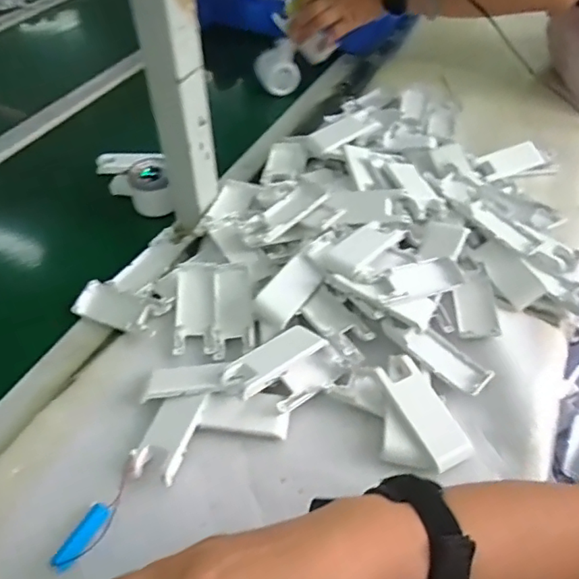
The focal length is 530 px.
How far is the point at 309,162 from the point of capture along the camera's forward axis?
70.4cm

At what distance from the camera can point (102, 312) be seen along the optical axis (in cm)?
53.7

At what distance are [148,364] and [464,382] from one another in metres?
0.29

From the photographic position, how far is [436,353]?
50.0 centimetres

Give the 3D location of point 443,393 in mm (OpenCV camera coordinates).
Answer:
(138, 93, 479)

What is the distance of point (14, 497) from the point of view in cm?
41.9

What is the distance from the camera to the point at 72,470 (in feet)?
1.43

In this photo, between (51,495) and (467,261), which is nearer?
(51,495)

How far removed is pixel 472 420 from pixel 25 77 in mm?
1027

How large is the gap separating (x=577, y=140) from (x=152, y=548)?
72.1cm

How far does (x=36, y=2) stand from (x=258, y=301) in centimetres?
91.0

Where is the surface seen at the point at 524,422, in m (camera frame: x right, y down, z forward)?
(0.206, 0.116, 0.468)

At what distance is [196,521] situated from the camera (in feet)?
1.37

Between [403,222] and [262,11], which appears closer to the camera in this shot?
[403,222]

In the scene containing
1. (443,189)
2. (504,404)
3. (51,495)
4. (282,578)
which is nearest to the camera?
(282,578)

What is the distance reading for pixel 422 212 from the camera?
0.58 meters

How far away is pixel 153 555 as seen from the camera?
1.324 feet

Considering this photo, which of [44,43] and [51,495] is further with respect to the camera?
[44,43]

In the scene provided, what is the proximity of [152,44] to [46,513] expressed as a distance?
0.41m

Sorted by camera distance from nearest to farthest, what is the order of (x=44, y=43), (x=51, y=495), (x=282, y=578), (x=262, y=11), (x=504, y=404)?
(x=282, y=578) → (x=51, y=495) → (x=504, y=404) → (x=262, y=11) → (x=44, y=43)

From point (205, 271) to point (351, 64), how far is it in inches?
20.02

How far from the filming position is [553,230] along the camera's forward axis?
602 mm

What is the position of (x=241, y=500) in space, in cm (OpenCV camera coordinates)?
(-3.9, 17.0, 43.0)
